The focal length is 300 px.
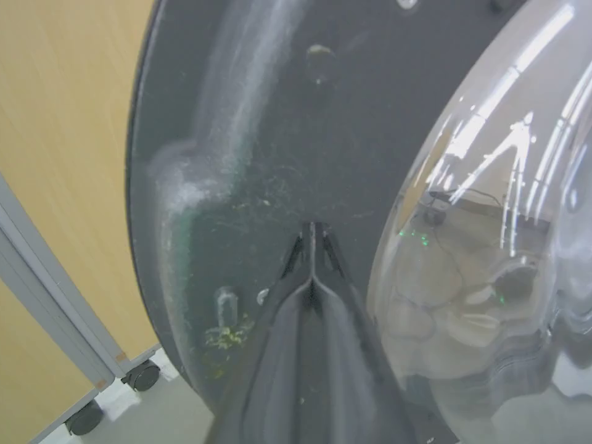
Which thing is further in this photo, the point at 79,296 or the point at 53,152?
the point at 79,296

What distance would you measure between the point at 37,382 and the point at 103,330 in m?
0.11

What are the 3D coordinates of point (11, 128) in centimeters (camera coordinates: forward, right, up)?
(32.3, -30.2, 9.9)

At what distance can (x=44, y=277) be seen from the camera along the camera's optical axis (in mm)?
398

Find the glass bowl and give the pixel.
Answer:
[513,216]

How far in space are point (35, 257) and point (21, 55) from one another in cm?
23.4

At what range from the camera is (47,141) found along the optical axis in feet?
1.13

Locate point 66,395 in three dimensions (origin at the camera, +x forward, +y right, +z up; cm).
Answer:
(48.1, -35.7, -27.1)

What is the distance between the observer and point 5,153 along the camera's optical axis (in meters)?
0.33

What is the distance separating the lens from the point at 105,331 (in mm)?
476

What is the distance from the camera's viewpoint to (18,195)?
1.148 ft

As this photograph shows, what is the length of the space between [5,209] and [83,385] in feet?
1.01

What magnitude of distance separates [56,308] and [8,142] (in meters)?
0.22

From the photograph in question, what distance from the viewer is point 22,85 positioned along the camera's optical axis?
32.1 centimetres

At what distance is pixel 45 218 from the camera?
1.222 ft

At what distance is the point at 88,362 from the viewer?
18.84 inches
